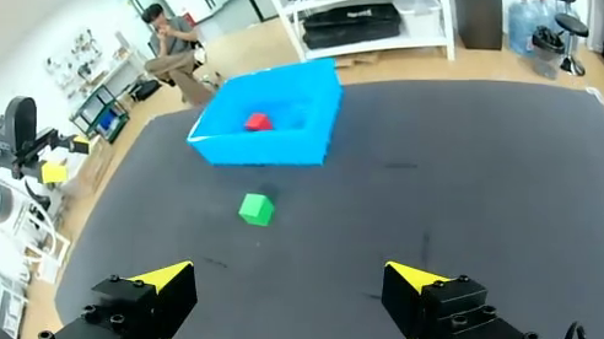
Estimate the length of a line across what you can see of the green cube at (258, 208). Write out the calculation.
Physical span ≈ 4.3 cm
Opposite edges: (241, 204), (273, 213)
Apparent span = √((273 - 241)² + (213 - 204)²) = 33 px
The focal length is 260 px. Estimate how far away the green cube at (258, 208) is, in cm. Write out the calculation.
Distance from the camera = focal length · physical span / apparent span = 260 · 4.3 / 33 = 33.9 cm
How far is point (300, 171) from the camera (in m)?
0.37
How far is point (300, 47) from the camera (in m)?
1.75
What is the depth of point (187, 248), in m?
0.36
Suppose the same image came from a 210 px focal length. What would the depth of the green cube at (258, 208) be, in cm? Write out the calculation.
Distance from the camera = focal length · physical span / apparent span = 210 · 4.3 / 33 = 27.4 cm
